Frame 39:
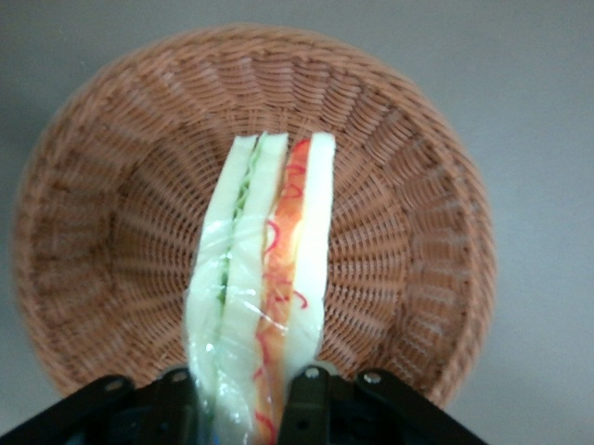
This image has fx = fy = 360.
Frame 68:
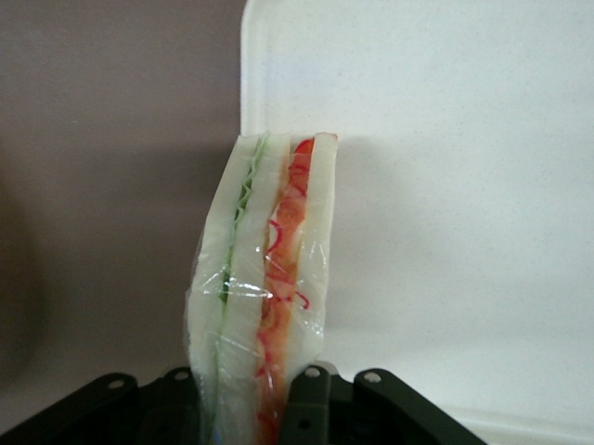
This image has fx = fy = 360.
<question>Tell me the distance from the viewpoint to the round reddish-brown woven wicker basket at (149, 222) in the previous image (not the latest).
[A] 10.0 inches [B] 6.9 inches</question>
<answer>A</answer>
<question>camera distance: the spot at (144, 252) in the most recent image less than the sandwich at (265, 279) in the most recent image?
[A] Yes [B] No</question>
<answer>B</answer>
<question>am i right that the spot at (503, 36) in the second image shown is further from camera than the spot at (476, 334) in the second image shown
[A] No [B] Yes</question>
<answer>A</answer>
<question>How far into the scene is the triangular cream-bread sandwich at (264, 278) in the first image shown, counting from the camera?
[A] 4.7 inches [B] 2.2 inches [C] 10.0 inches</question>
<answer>A</answer>
